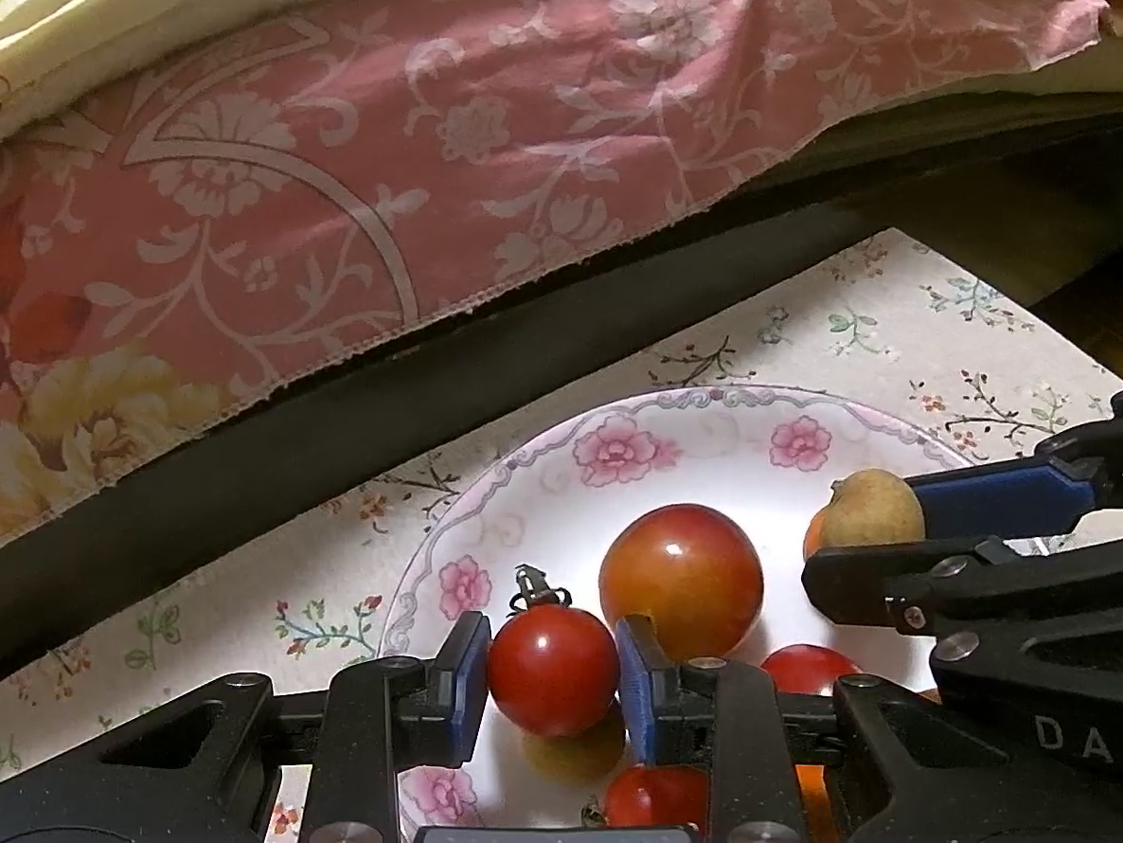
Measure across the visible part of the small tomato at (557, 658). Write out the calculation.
True span: about 2.7 cm
Endpoints: (532, 734), (574, 608)
Apparent span = sqrt((574 - 532)^2 + (734 - 608)^2) = 133 px
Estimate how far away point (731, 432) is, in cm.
21.3
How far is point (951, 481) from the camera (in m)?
0.148
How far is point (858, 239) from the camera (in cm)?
30.7
